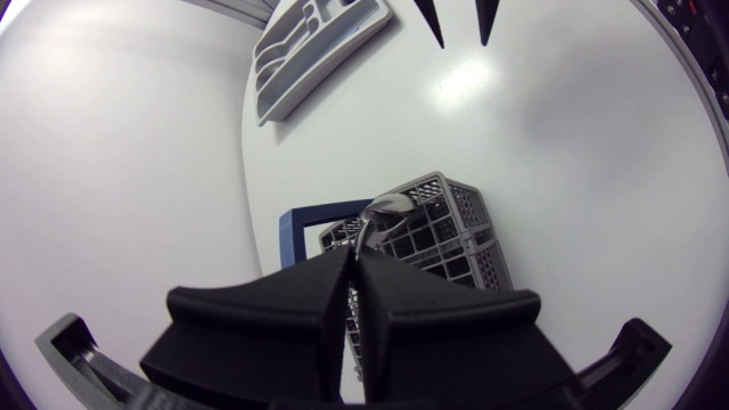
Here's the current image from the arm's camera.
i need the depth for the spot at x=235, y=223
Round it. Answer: The distance between the camera and the spot at x=235, y=223 comes out to 61 cm.
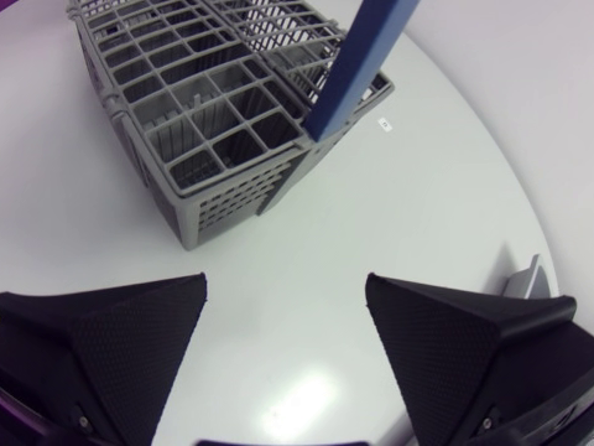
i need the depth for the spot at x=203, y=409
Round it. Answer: The distance between the camera and the spot at x=203, y=409 comes out to 17 cm.
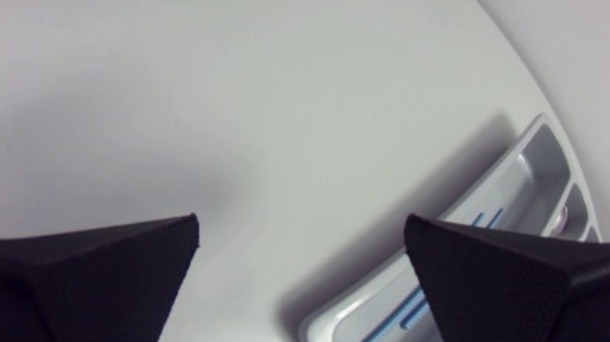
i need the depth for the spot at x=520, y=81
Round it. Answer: The distance between the camera and the spot at x=520, y=81 comes out to 44 cm.
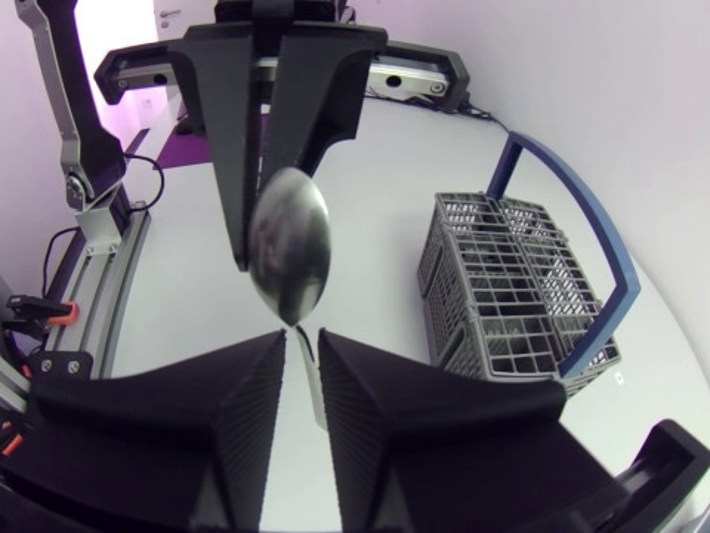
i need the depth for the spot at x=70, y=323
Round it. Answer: The distance between the camera and the spot at x=70, y=323 comes out to 27 cm.
